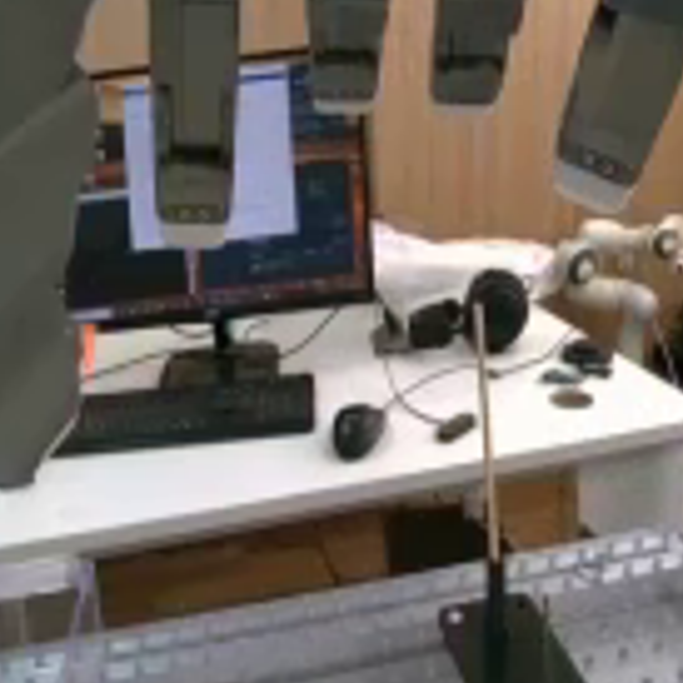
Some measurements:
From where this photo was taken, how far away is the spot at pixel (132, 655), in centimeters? Roughly 48.2 centimeters from the viewpoint.
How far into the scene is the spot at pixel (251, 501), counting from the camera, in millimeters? It's roughly 797 millimeters from the lens.
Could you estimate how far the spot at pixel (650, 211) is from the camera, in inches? The depth is 117.5 inches.
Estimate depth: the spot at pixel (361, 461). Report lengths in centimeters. It's roughly 86.6 centimeters from the lens.
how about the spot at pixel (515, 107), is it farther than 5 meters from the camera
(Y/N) N
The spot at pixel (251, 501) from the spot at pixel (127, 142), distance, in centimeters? Roughly 53.9 centimeters.
